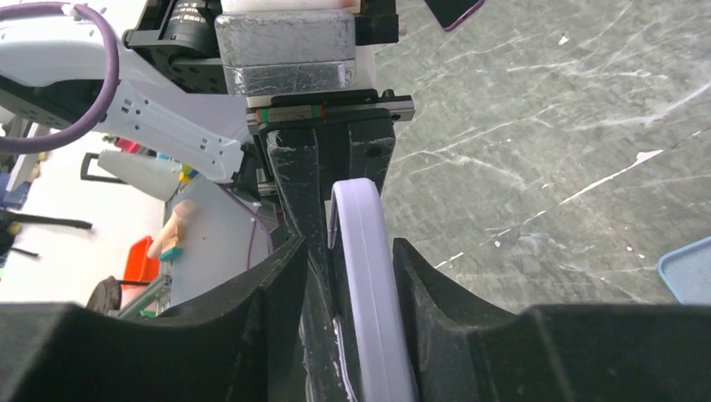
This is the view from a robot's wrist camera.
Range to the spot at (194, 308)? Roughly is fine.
76 millimeters
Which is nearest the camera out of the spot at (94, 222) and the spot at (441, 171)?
the spot at (441, 171)
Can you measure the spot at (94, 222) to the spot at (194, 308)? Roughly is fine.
2891 millimeters
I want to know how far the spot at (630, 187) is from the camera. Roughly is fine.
343 millimeters
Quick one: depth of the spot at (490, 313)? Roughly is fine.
75 millimeters
